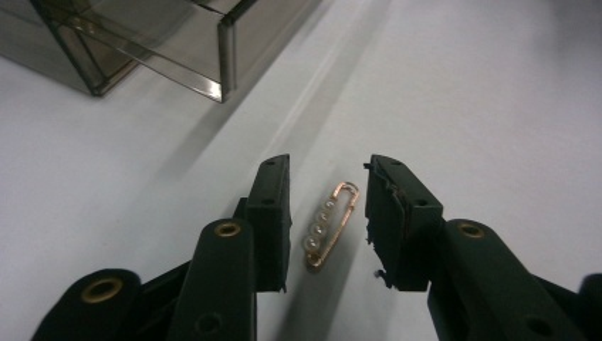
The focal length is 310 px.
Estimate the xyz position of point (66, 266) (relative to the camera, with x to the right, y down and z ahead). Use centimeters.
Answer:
(-8.0, 3.3, 10.4)

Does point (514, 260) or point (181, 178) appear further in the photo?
point (181, 178)

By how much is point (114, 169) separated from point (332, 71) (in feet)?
0.38

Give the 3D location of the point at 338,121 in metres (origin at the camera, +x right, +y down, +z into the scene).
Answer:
(0.018, -0.024, 0.148)

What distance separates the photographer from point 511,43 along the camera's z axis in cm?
19.5

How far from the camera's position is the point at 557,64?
7.44 inches

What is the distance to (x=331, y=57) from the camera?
0.560 feet

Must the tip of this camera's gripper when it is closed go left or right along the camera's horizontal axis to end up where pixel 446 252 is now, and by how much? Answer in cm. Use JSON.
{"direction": "right", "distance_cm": 2.1}

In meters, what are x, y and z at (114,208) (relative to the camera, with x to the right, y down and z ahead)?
(-0.071, 0.014, 0.116)

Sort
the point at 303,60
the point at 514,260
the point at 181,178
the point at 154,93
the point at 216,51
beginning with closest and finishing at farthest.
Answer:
the point at 514,260, the point at 216,51, the point at 181,178, the point at 154,93, the point at 303,60

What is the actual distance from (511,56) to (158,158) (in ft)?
0.69

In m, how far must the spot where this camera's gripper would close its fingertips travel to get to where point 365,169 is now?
0.03

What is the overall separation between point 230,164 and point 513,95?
0.518ft

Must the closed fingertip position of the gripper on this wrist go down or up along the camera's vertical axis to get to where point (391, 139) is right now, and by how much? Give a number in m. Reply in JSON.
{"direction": "up", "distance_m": 0.022}

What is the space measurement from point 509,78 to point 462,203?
9.6 centimetres

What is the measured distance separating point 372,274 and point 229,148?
7.8cm

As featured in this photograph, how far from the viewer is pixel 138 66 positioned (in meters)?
0.15

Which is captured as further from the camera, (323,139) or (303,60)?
(303,60)

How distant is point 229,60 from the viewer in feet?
0.30

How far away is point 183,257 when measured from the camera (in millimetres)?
110

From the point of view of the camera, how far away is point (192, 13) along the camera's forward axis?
8.4 centimetres

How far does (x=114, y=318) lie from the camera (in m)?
0.05

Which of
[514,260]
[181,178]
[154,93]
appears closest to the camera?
[514,260]

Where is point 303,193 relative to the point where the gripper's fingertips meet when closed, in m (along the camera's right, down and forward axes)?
(-0.009, 0.002, 0.013)

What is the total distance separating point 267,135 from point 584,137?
164 mm

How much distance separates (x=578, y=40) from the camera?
0.20 metres

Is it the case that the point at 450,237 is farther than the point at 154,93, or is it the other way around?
the point at 154,93
